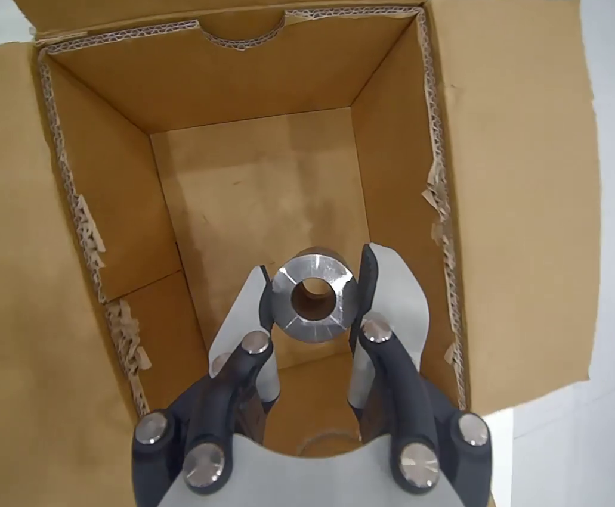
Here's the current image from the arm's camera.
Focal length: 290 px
Prompt: is the open cardboard box at pixel (513, 180) further away than 18 inches from cam
Response: No.

Prompt: Could you tell me how far apart the open cardboard box at pixel (513, 180) and the spot at pixel (14, 238) really are?
Response: 12.6 inches.

Prompt: Please estimate how far the spot at pixel (369, 162) lies from the spot at pixel (22, 95).
Response: 10.6 inches.

Prompt: Please report the distance between the lens and the spot at pixel (369, 162).
Response: 12.1 inches.

